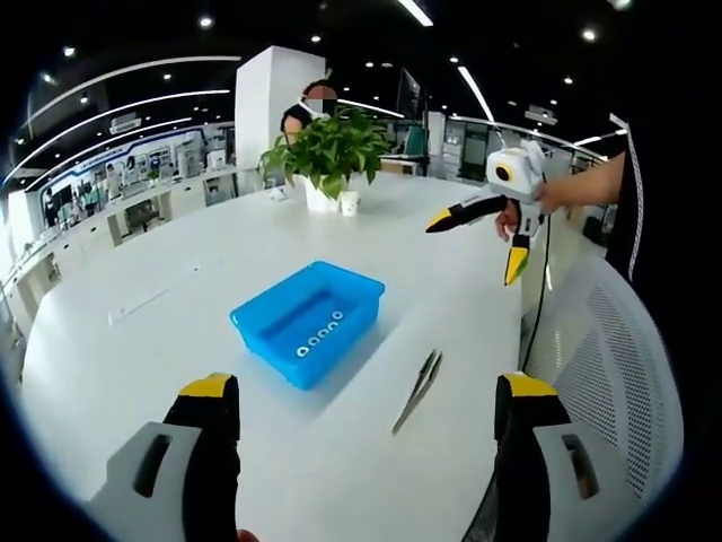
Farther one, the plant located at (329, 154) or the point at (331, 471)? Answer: plant located at (329, 154)
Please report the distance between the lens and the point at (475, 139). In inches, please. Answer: 186.5
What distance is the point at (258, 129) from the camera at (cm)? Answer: 272.8
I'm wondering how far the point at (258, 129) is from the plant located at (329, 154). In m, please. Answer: 3.149
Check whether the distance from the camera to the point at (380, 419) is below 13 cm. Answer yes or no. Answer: no
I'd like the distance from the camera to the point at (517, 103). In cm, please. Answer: 361.7
